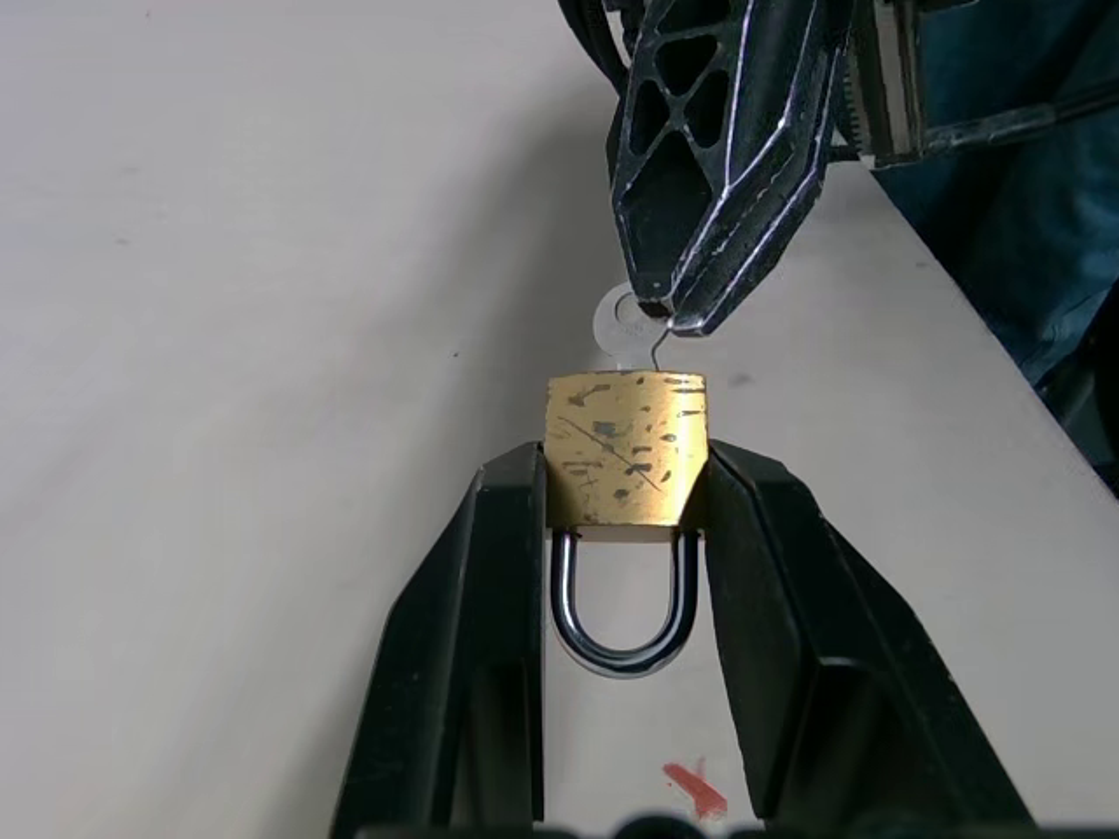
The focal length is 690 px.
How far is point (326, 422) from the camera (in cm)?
19.0
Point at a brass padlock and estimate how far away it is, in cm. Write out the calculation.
Pixel: (623, 432)
Edges: (625, 371), (625, 677)
Apparent size = 677 - 371 = 306 px
Real size ~ 4.0 cm
Distance = focal length * real size / apparent size = 690 * 4.0 / 306 = 9.0 cm
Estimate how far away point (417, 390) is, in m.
0.20
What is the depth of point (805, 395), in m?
0.21
